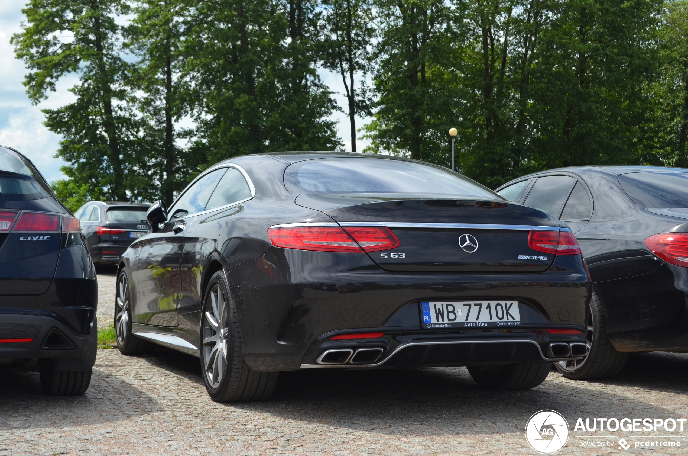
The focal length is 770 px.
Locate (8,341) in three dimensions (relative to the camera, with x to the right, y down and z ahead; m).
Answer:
(-1.74, 0.59, 4.01)

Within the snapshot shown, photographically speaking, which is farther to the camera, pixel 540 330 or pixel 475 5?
pixel 475 5

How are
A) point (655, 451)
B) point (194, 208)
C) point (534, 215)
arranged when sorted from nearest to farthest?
point (655, 451) → point (534, 215) → point (194, 208)

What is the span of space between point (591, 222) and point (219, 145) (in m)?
34.8

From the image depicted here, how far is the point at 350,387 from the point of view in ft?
16.4

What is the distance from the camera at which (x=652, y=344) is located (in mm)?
5008

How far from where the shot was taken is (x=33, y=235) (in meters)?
4.18

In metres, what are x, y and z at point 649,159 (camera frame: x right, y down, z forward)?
(16.88, -3.77, 42.66)

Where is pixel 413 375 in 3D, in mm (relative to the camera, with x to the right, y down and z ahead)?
(494, 1044, 5492)

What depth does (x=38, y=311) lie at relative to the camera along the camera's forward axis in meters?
4.11

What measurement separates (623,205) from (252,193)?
268 cm

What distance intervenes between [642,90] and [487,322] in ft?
130

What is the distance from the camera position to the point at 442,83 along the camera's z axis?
39.8 meters

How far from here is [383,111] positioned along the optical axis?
39.2m

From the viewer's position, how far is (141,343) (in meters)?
6.39

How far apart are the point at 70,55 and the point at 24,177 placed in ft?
121

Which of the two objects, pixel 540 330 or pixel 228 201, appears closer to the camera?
pixel 540 330

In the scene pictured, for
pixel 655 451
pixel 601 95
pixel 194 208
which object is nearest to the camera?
pixel 655 451

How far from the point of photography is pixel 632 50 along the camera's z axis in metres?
38.1

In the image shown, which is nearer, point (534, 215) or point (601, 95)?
point (534, 215)

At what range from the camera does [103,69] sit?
129 ft

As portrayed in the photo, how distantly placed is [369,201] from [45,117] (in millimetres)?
38954

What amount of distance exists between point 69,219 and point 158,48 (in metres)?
36.5
